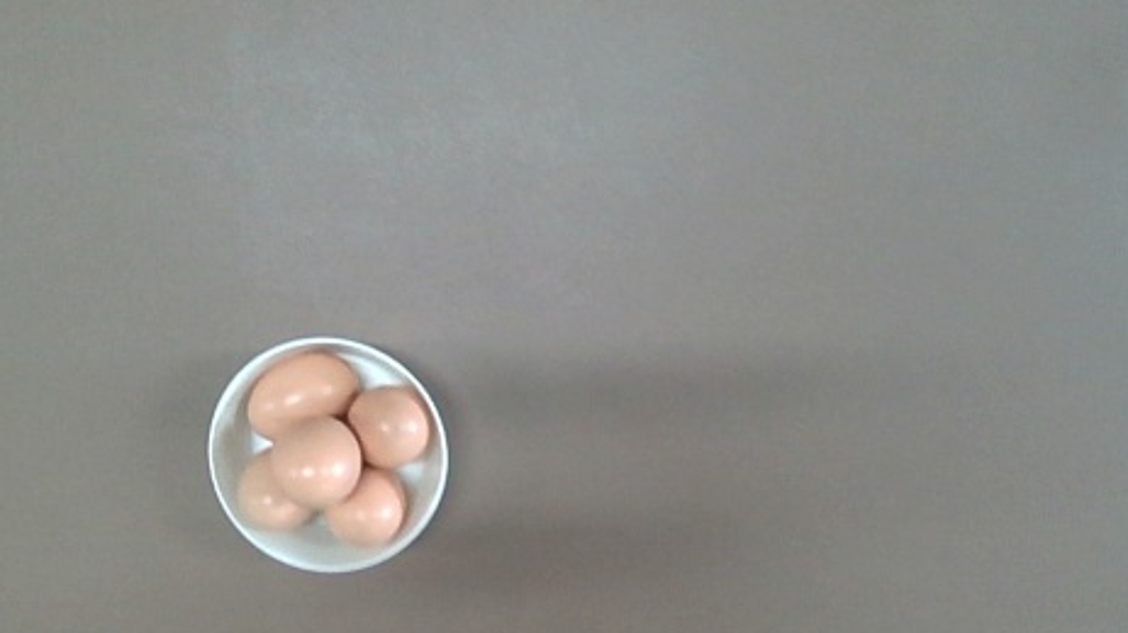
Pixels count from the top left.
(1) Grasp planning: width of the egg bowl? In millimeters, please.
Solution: 122mm
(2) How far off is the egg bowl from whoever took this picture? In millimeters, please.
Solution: 487mm
